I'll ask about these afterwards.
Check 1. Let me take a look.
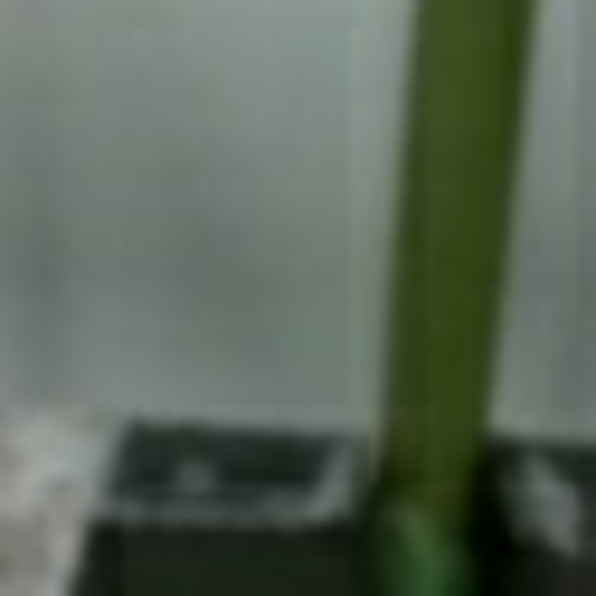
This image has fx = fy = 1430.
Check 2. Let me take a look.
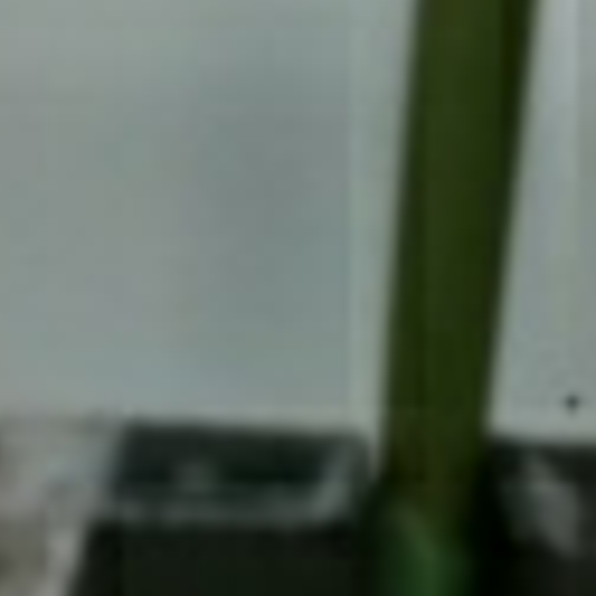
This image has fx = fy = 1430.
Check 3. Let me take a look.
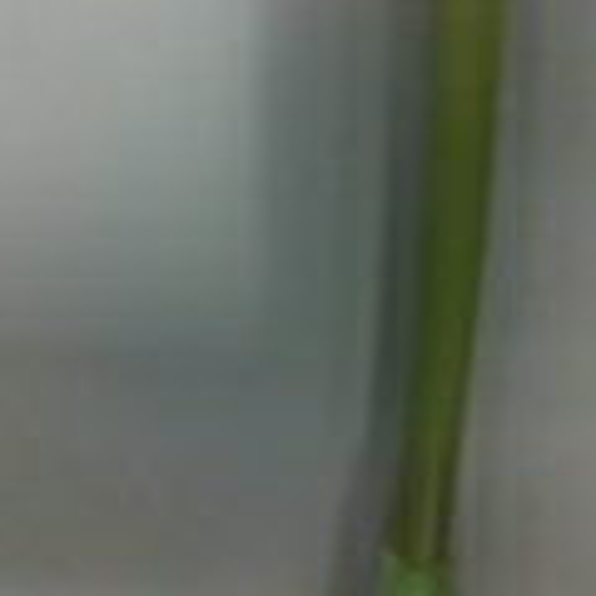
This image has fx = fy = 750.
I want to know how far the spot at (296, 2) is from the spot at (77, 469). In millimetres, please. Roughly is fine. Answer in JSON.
{"value_mm": 45}
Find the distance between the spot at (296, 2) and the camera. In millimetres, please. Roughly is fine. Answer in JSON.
{"value_mm": 60}
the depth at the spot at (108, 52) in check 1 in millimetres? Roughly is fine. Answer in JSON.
{"value_mm": 325}
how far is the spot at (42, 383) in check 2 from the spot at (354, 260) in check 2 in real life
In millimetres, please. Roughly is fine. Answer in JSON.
{"value_mm": 72}
